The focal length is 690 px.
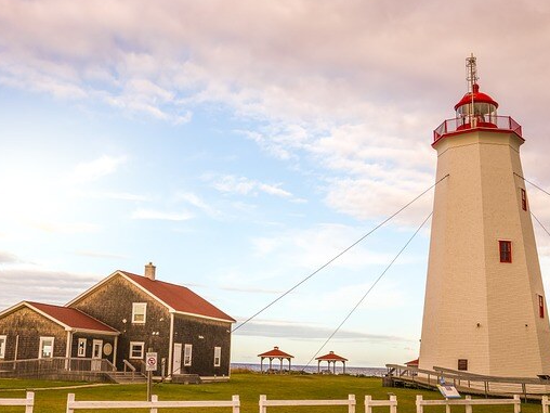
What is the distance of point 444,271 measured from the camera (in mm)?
35807

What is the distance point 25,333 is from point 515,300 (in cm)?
2747

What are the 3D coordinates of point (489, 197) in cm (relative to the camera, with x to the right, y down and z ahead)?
(1089, -44, 3555)

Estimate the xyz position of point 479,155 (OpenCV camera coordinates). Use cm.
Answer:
(1053, -263, 3614)

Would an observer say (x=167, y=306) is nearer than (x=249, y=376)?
Yes

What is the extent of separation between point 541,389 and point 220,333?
21.6 metres

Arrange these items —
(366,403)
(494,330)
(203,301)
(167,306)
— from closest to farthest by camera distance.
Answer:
1. (366,403)
2. (494,330)
3. (167,306)
4. (203,301)

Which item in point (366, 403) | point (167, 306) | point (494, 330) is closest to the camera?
point (366, 403)

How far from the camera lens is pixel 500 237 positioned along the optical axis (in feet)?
115

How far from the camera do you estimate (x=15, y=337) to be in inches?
1604

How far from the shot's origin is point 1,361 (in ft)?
133

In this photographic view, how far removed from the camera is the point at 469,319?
112 feet

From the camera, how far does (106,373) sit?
127 feet

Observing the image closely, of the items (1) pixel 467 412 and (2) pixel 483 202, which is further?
(2) pixel 483 202

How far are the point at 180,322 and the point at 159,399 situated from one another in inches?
572

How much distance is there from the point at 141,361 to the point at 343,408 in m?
18.8

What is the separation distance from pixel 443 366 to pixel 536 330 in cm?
478

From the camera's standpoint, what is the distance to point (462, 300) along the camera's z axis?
34750 mm

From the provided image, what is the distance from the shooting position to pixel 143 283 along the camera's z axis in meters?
43.8

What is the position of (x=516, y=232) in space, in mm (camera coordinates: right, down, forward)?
(12152, 1304, 35300)

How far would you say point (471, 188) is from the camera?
35.9m

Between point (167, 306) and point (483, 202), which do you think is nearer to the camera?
point (483, 202)

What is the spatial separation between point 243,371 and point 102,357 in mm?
29808
